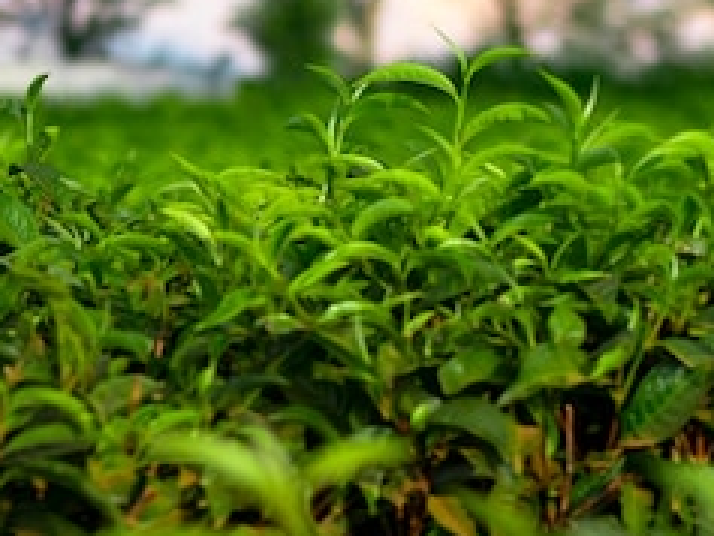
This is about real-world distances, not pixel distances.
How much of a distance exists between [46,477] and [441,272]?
1.96 feet

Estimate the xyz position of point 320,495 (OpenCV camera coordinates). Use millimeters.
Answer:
(-40, 248, 2483)

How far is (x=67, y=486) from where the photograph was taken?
7.84ft

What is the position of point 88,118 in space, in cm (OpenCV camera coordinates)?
(-167, -93, 1402)

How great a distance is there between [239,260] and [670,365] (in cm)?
53

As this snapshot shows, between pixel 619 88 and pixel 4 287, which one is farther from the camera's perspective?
pixel 619 88

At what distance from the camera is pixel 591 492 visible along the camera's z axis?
8.59 feet

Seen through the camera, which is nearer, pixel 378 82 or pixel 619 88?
pixel 378 82

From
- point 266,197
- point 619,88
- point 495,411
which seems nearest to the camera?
point 495,411

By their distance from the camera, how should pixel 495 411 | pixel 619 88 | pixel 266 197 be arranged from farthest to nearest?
pixel 619 88, pixel 266 197, pixel 495 411

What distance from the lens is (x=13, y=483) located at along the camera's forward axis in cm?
241

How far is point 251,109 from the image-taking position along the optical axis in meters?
16.9

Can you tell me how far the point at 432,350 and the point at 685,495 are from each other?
0.33m

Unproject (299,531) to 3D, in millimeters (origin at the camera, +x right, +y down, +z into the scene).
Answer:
(-46, 212, 1834)

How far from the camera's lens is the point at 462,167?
116 inches

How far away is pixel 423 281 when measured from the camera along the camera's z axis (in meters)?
2.79

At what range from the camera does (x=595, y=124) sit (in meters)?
3.36

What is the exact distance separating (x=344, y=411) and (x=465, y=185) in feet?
1.64

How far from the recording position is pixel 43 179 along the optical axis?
124 inches

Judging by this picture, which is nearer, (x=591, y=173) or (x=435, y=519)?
(x=435, y=519)

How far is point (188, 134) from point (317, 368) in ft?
26.7

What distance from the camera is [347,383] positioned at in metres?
2.59

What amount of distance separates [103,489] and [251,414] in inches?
8.2
